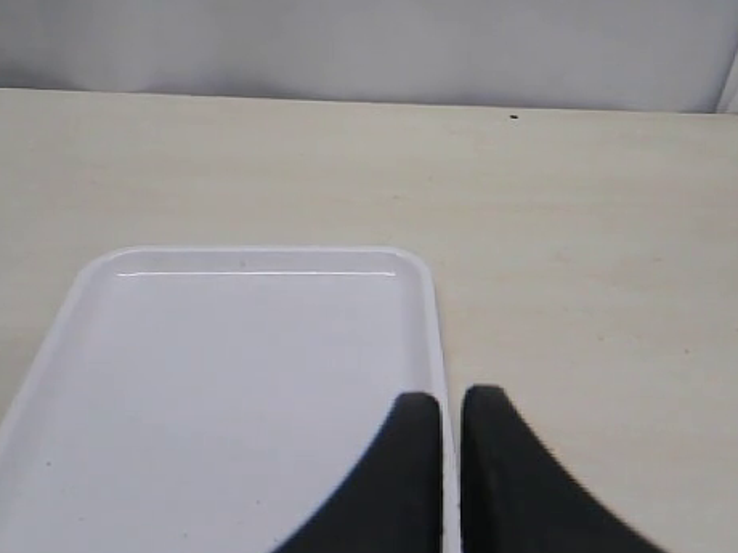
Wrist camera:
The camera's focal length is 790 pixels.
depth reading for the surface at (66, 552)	12.6 in
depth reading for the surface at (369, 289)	18.1 in
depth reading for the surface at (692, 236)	20.0 in
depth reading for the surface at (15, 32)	25.9 in
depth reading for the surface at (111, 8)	25.1 in
